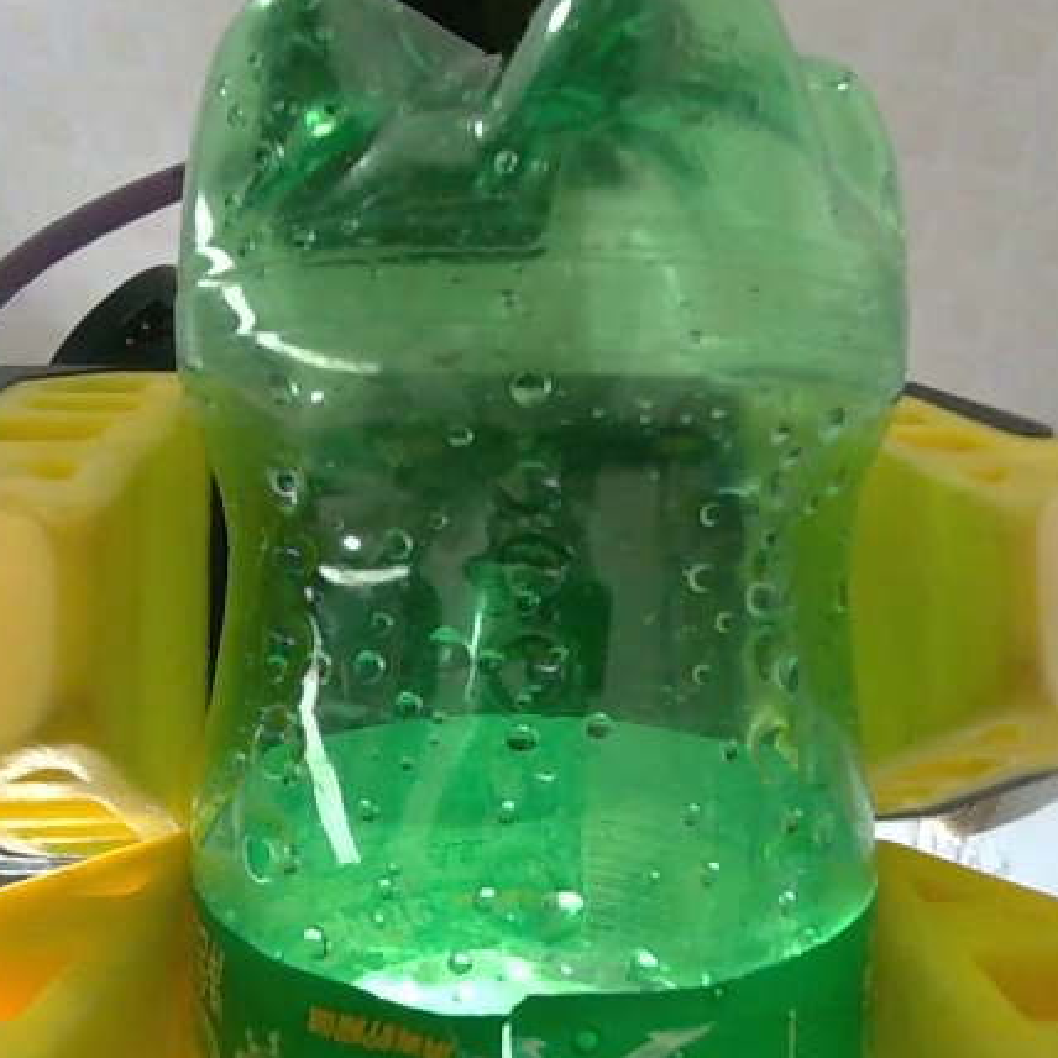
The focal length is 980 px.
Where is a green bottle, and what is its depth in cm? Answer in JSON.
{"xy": [540, 322], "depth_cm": 7.1}
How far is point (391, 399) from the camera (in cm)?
7.2
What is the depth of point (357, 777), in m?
0.07
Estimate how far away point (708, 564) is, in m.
0.07
